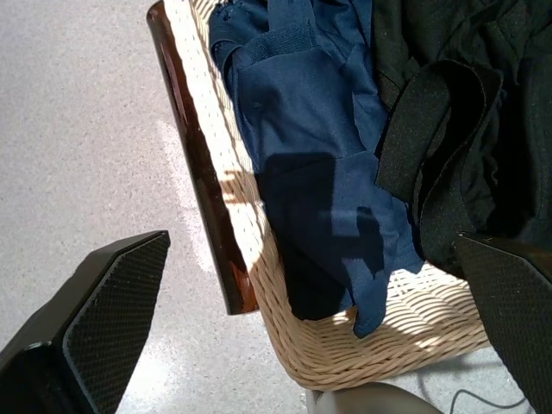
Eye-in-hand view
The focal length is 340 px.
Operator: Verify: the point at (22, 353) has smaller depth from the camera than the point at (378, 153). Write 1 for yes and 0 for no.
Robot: 1
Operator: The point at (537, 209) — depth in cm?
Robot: Approx. 23.2 centimeters
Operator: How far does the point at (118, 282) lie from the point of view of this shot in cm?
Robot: Approx. 8.2 centimeters
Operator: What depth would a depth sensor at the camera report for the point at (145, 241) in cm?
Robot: Approx. 9.9 centimeters
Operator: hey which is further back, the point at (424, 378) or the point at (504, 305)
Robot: The point at (424, 378)
